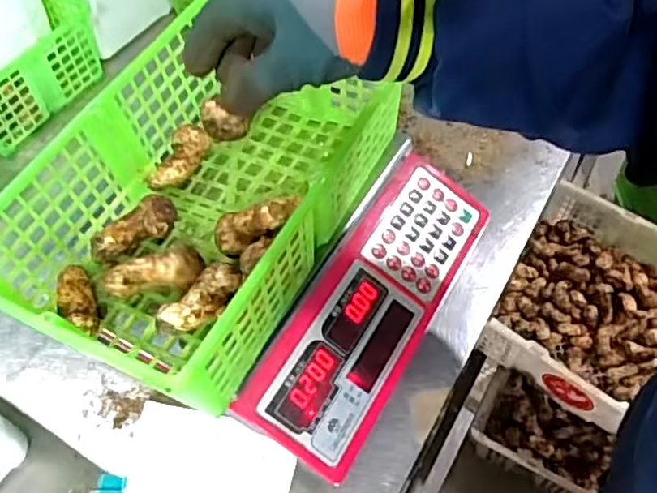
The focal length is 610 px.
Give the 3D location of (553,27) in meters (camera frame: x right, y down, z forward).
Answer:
(0.117, -0.114, 0.317)

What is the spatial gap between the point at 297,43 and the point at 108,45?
586 millimetres

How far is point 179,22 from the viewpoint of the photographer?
0.549 m

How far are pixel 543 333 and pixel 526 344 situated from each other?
16.2 centimetres

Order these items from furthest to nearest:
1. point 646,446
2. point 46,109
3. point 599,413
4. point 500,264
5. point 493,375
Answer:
point 493,375 → point 599,413 → point 46,109 → point 500,264 → point 646,446

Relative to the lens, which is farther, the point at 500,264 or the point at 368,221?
the point at 500,264

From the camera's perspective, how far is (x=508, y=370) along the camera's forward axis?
1.170m

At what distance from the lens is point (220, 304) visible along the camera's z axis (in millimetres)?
464

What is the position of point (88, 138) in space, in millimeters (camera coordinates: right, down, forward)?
(-194, -87, 492)

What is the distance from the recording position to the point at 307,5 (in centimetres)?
33.7

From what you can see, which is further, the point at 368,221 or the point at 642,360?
the point at 642,360

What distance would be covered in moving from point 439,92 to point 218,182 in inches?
10.87

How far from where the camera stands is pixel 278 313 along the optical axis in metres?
0.457

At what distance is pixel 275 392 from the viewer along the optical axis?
0.473 metres

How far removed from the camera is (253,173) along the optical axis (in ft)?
1.849

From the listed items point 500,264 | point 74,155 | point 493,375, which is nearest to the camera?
point 74,155

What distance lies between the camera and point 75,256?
1.665ft

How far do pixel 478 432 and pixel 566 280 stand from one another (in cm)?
33.7

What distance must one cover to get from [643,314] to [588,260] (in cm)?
13.7

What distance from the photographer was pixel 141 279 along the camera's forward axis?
464 millimetres

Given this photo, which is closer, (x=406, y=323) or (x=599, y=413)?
(x=406, y=323)

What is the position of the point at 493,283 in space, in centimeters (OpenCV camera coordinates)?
(16.4, 3.7, 60.6)

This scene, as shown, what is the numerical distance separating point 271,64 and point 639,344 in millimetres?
977
